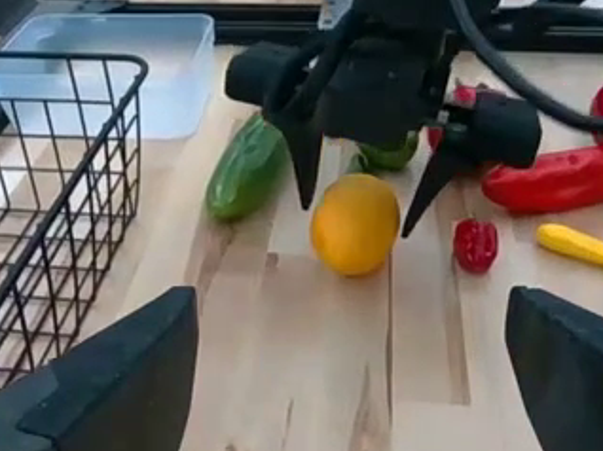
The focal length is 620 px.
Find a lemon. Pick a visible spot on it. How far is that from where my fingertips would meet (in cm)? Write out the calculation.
Where the fingertips would meet: pixel (356, 312), depth ≈ 11.0 cm
Lemon: pixel (355, 224), depth ≈ 39.0 cm
Forward = object depth − fingertip depth = 39.0 − 11.0 = 28.0 cm
Right of the fingertips ≈ 2.6 cm
Down from the fingertips ≈ -0.7 cm
Total distance = √(forward² + right² + down²) = √(28.0² + 2.6² + (-0.7)²) = 28.1 cm
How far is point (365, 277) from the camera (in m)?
0.418
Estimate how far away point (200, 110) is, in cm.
57.2
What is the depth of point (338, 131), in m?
0.318
